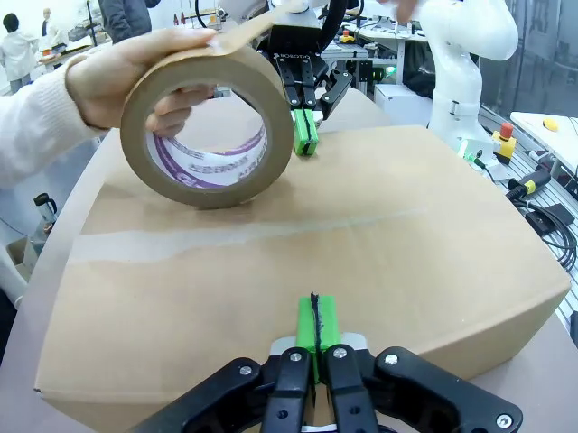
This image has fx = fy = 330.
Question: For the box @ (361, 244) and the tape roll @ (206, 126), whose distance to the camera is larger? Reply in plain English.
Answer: Given the box @ (361, 244) and the tape roll @ (206, 126), the farther one from the lens is the tape roll.

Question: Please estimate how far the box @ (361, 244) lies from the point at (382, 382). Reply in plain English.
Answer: The segment joining the box @ (361, 244) and the point at (382, 382) has a length of 0.121 m.

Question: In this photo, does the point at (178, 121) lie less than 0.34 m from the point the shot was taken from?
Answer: Yep.

